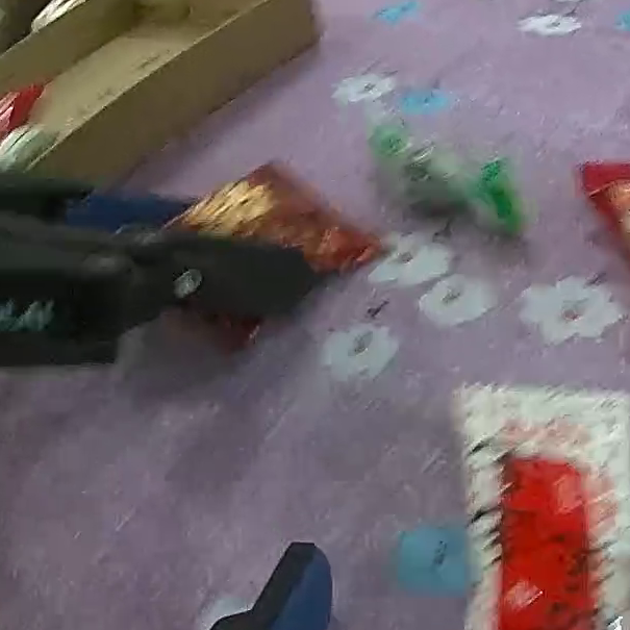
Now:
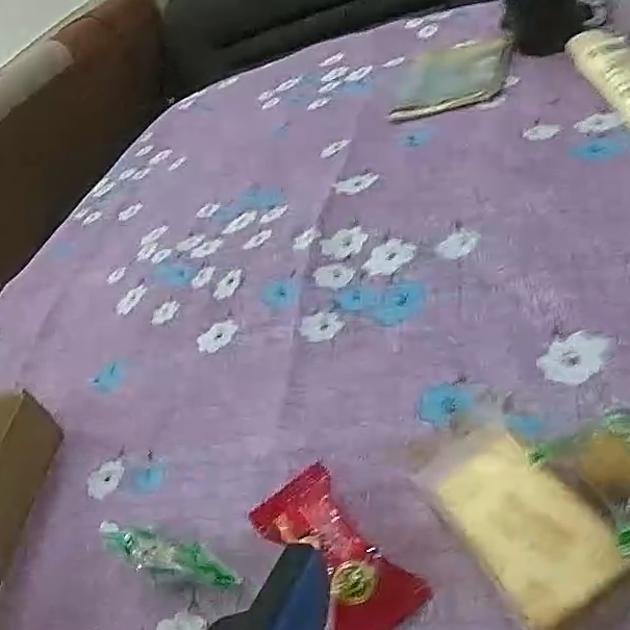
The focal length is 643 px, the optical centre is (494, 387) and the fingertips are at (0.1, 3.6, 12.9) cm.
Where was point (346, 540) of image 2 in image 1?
out of view
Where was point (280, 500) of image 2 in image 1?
[622, 170]
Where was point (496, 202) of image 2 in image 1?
out of view
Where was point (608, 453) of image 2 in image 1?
out of view
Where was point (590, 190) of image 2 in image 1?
out of view
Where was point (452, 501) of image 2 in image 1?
out of view
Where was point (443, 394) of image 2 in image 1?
out of view
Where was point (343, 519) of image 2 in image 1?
out of view
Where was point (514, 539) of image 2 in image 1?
out of view
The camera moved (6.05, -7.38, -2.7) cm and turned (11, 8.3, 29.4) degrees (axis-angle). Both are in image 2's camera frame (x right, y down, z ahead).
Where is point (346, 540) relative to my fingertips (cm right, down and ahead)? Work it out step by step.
Same point in image 1: out of view, so can't triangulate
Depth by eye ≈ 19.5 cm
Right of the camera ≈ -4.7 cm
Down from the camera ≈ 4.9 cm
From the fingertips = (right, down, depth) - fingertips = (-4.7, 4.9, 19.5) - (0.1, 3.6, 12.9) = (-4.8, 1.3, 6.6) cm
Between the fingers? no
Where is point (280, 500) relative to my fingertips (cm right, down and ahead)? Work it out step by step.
Same point in image 1: (622, 170)
Lens distortion: too large to triangulate
Depth by eye ≈ 21.6 cm
Right of the camera ≈ -7.6 cm
Down from the camera ≈ 4.0 cm
From the fingertips = (right, down, depth) - fingertips = (-7.6, 4.0, 21.6) - (0.1, 3.6, 12.9) = (-7.7, 0.4, 8.7) cm
Between the fingers? no
